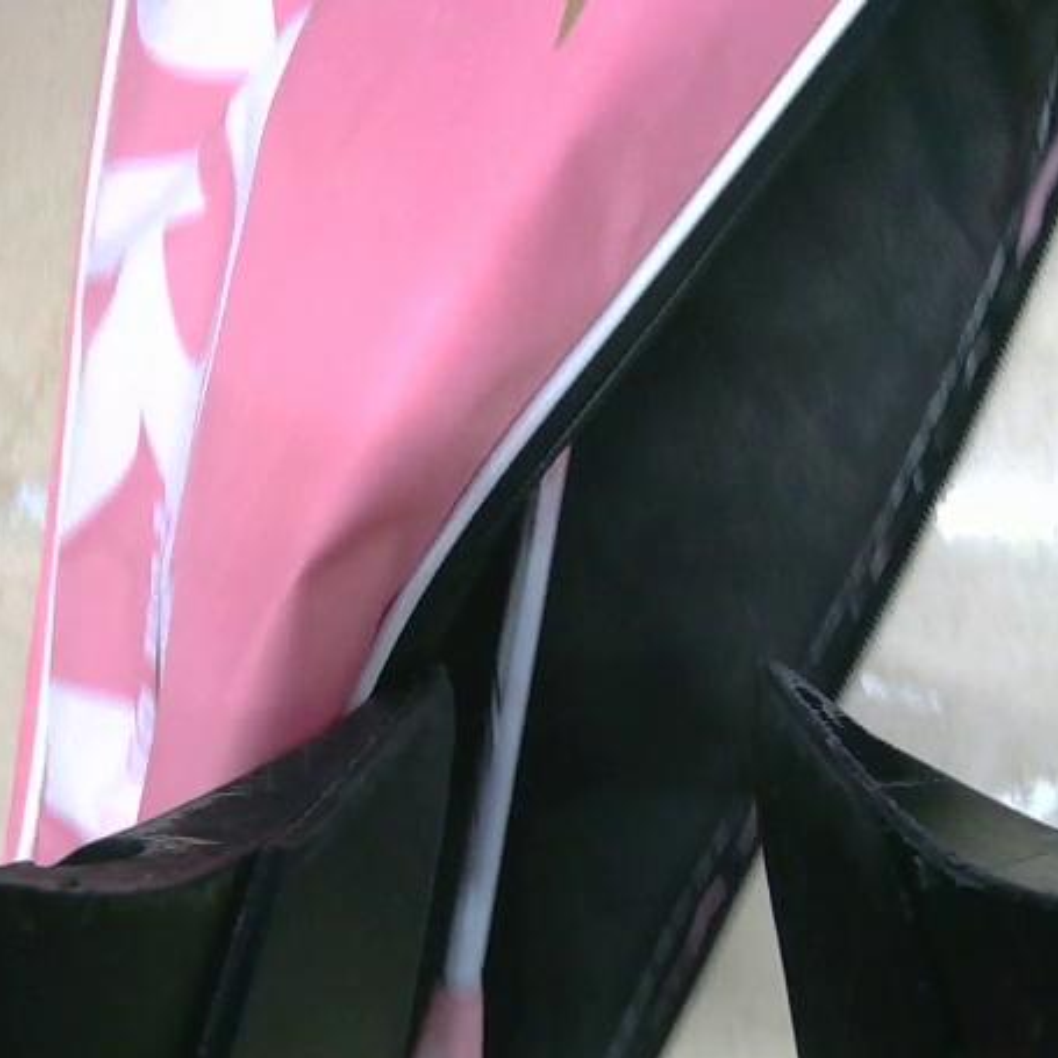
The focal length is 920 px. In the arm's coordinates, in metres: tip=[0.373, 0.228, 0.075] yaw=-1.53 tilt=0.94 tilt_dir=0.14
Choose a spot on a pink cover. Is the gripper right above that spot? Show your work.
Pink cover: pixel (368, 210)
Where the gripper would land: (633, 665)
Gap right in the picture ≈ -0.024 m
Gap up in the picture ≈ 0.064 m
Picture right, in the arm's axes = (cos(yaw), sin(yaw)) = (cos(-1.53), sin(-1.53)) = (0.041, -0.999)
Picture up, in the arm's axes = (-sin(yaw), cos(yaw)) = (0.999, 0.041)
Move = gap right × picture right + gap up × picture up = -0.024 × (0.041, -0.999) + 0.064 × (0.999, 0.041) = (0.063, 0.027) m
Goal = tip + move = (0.373, 0.228) + (0.063, 0.027) = (0.436, 0.255) m
Length of the move = √(0.063² + 0.027²) = 0.069 m
Lined up (within 0.02 m)? 0.069 ≥ 0.02, so no
